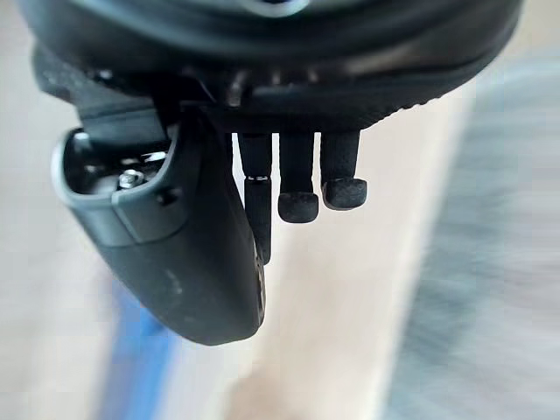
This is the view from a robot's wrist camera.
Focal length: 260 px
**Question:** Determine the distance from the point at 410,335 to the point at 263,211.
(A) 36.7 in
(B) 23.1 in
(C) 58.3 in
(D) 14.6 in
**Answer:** (B)

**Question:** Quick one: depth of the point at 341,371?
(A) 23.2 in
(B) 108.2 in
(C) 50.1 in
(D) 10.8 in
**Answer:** (A)

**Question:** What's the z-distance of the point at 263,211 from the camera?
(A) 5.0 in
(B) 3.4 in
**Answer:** (A)

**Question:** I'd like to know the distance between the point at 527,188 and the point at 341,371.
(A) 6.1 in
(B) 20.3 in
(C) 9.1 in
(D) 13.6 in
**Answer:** (B)

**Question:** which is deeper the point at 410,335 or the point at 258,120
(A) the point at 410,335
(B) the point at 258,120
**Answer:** (A)

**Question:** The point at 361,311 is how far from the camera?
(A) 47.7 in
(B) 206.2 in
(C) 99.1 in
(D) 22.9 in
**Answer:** (D)

